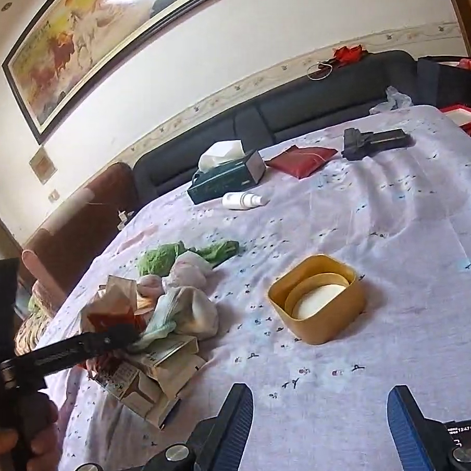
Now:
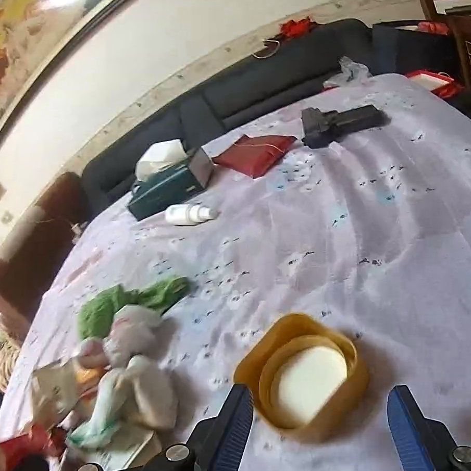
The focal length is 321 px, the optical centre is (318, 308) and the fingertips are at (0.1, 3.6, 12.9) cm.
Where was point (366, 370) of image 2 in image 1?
[363, 298]
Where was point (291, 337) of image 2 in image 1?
[313, 274]
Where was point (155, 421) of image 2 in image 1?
[203, 326]
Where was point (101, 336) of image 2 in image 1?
[160, 275]
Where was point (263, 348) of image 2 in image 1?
[291, 279]
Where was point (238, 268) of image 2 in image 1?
[280, 238]
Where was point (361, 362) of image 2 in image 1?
[360, 291]
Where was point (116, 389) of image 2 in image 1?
[177, 297]
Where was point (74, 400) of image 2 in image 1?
[133, 313]
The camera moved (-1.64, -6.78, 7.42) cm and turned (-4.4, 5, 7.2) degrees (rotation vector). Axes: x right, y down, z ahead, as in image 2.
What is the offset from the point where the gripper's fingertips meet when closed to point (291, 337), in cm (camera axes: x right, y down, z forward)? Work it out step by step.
In image 1: (313, 274)
Lens distortion: small
Without the rotation = (313, 274) rotated by (4.4, -5, -7.2) degrees = (279, 251)
Parallax in y = 251 - 337 = -86 px
Pixels from centre = 251 - 308 = -57 px
Depth = (focal length · move down - pixels from centre · move ahead) / parallax = (321 · (-6.78) - (-57) · 7.42) / (-86) = (-2176.38 - (-422.94)) / (-86) = -1753.44 / (-86) = 20.4 cm
Right of the camera = (x - centre x) · depth / focal length = (291 - 318) · 20.4 / 321 = -1.7 cm
Down from the camera = (y - centre y) · depth / focal length = (337 - 308) · 20.4 / 321 = 1.8 cm
Offset = (right, down, depth) - fingertips = (-1.7, 1.8, 20.4) - (0.1, 3.6, 12.9) = (-1.8, -1.8, 7.5) cm
Is that point where the fingertips would close? no
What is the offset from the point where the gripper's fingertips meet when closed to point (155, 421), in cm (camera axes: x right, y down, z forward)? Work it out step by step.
In image 1: (203, 326)
Lens distortion: too large to triangulate
Depth by eye ≈ 19.5 cm
Right of the camera ≈ -11.6 cm
Down from the camera ≈ 8.0 cm
Offset = (right, down, depth) - fingertips = (-11.6, 8.0, 19.5) - (0.1, 3.6, 12.9) = (-11.7, 4.4, 6.6) cm
Is that point where the fingertips would close? no
